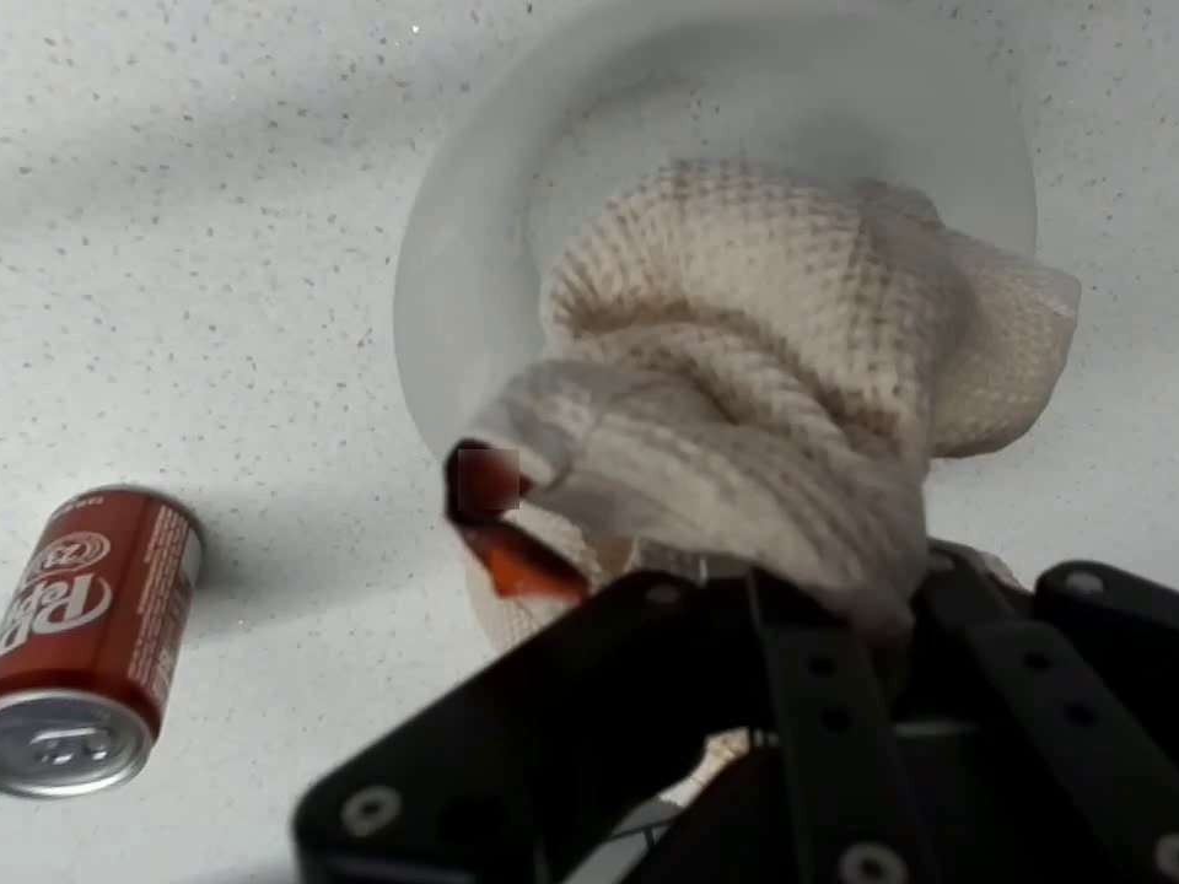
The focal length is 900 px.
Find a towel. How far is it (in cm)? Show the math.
Pixel: (802, 341)
Endpoints: (549, 272), (922, 481)
Span in the image = √((922 − 549)² + (481 − 272)²) = 428 px
Physical span ≈ 7.3 cm
Distance = focal length × physical span ÷ span in the image = 900 × 7.3 ÷ 428 = 15.4 cm
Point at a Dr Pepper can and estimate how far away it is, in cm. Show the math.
Pixel: (59, 716)
Endpoints: (27, 796), (159, 495)
Span in the image = √((159 − 27)² + (796 − 495)²) = 329 px
Physical span ≈ 11.1 cm
Distance = focal length × physical span ÷ span in the image = 900 × 11.1 ÷ 329 = 30.4 cm
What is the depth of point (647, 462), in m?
0.132
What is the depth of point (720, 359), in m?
0.143
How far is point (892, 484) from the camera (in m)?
0.131
